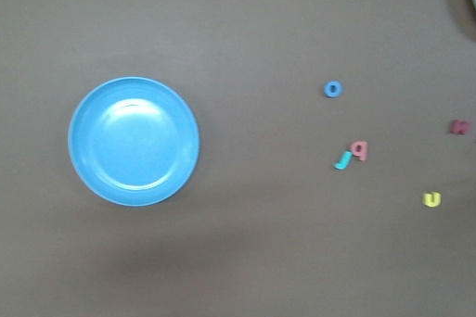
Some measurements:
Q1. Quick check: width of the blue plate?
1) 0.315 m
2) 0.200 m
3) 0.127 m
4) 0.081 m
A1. 2

